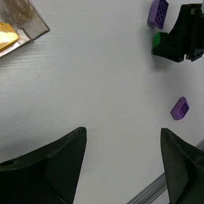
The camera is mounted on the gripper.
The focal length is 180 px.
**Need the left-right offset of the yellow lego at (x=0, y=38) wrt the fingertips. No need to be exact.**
Maybe 140 millimetres left.

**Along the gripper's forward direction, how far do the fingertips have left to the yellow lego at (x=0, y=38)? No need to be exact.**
Around 106 millimetres forward.

